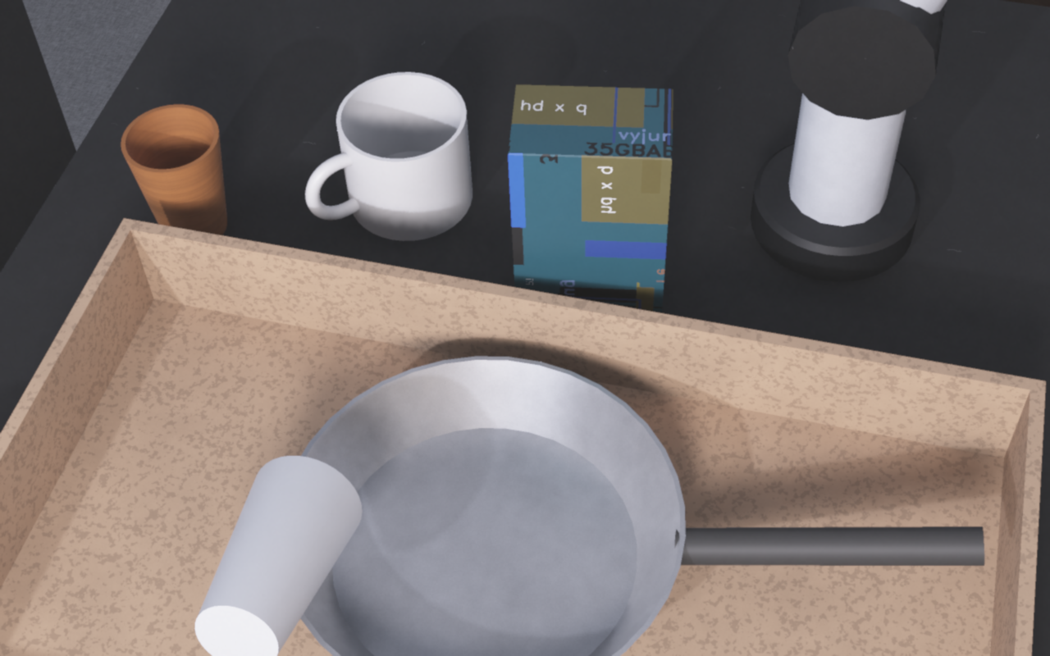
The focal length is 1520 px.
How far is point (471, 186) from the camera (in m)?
1.11
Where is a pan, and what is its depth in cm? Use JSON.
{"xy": [534, 519], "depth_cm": 93.8}
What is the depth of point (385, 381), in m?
0.96
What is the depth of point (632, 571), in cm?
91.4
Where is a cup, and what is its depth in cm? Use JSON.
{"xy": [277, 556], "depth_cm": 80.0}
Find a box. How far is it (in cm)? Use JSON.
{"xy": [591, 192], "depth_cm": 92.1}
